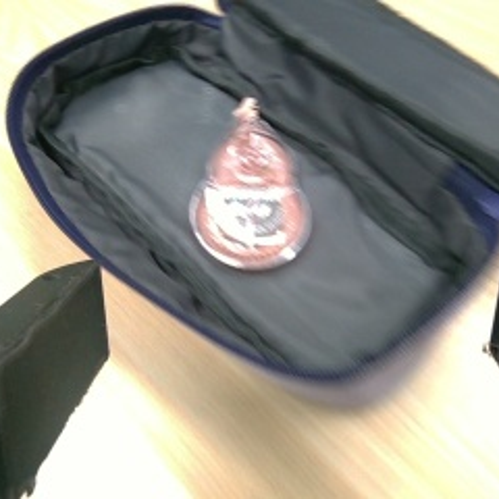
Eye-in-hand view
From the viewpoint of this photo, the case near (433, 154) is 19 centimeters away.
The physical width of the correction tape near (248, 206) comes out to 6 centimeters.
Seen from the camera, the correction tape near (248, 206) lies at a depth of 22 centimeters.
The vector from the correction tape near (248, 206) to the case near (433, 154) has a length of 9 centimeters.
